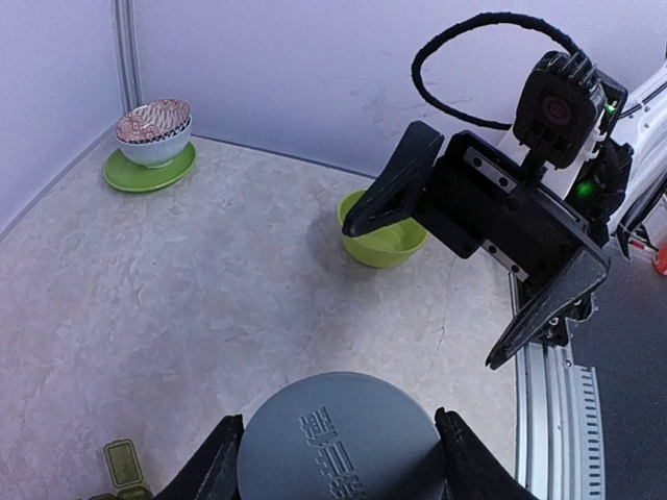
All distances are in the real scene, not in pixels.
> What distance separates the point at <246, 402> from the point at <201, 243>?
Approximately 8.2 inches.
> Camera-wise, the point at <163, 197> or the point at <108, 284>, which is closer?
The point at <108, 284>.
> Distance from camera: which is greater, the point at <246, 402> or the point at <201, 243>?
The point at <201, 243>.
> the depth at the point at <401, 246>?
Approximately 18.3 inches.
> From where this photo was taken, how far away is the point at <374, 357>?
Approximately 14.5 inches.
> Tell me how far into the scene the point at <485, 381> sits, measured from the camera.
Approximately 14.3 inches.
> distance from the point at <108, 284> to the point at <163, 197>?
Approximately 6.2 inches.
